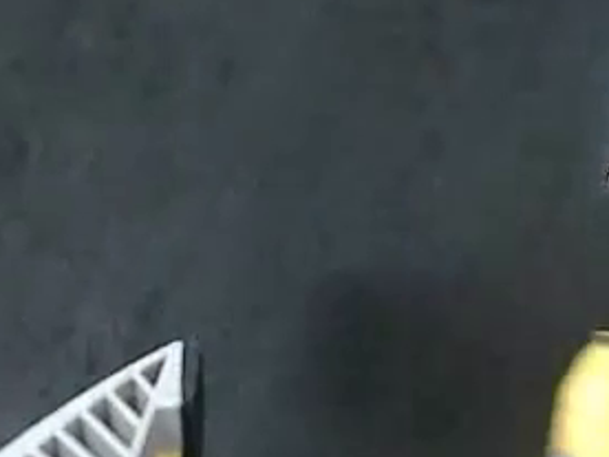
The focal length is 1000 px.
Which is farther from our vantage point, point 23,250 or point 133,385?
point 23,250

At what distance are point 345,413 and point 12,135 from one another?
0.211 ft

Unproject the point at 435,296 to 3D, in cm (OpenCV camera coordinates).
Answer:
(1.8, 1.0, 14.1)

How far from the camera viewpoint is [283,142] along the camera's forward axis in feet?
0.472

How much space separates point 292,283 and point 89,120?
1.53 inches

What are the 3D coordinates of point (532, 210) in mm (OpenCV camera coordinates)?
(31, -2, 139)

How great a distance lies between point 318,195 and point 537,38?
3.7 cm

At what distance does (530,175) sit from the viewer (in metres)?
0.139

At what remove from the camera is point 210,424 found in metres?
0.146

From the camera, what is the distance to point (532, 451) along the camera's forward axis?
0.140m

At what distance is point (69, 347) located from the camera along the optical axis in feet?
0.486

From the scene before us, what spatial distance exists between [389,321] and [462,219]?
0.017 meters

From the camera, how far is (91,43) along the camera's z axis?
147mm

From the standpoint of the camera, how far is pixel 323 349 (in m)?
0.143

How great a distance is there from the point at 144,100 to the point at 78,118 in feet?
0.034

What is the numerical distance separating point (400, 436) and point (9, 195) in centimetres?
6.7

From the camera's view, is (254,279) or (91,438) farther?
(254,279)

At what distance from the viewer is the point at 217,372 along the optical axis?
0.477 feet

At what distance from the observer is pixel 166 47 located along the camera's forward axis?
0.146 meters

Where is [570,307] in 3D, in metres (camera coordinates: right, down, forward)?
(0.036, 0.011, 0.139)
